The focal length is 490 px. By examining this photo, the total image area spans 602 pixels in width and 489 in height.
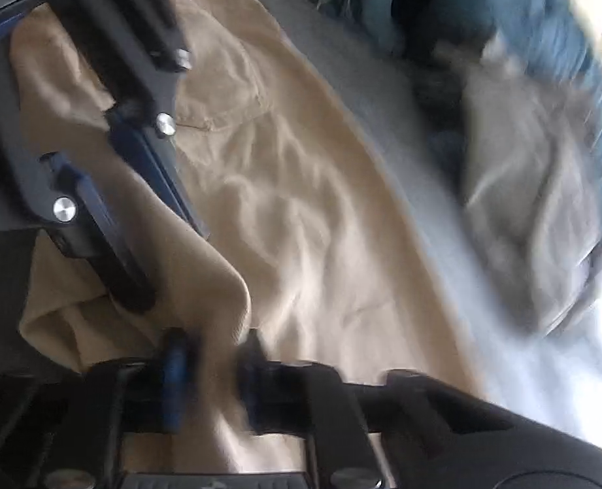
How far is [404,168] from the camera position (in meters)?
0.423

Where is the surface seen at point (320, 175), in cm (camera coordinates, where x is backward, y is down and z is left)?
(-27.3, -3.9, -1.1)

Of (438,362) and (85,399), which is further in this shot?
(438,362)

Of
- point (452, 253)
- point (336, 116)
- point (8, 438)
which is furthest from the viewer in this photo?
point (452, 253)

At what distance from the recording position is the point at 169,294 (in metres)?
0.139

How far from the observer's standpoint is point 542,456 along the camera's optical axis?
57 millimetres

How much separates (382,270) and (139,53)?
0.171 m

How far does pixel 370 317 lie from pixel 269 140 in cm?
11.0

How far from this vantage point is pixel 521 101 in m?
0.546

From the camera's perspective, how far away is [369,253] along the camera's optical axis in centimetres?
26.3

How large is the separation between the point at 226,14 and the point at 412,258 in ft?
0.723

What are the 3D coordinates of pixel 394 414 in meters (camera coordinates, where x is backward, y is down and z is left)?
(-0.085, 0.031, -0.018)

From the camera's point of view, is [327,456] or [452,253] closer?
[327,456]

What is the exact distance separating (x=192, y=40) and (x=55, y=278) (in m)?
0.183

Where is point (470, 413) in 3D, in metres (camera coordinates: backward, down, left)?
(-0.076, 0.028, -0.030)

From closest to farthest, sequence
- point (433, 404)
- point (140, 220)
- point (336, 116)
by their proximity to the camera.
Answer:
point (433, 404)
point (140, 220)
point (336, 116)

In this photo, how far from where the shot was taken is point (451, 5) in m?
0.623

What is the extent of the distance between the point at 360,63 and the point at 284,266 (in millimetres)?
398

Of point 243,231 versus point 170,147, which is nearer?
point 170,147

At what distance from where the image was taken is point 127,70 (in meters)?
0.137

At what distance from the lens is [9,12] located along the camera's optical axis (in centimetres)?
10.5

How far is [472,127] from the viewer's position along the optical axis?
1.602 feet

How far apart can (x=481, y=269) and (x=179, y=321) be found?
33.6 centimetres
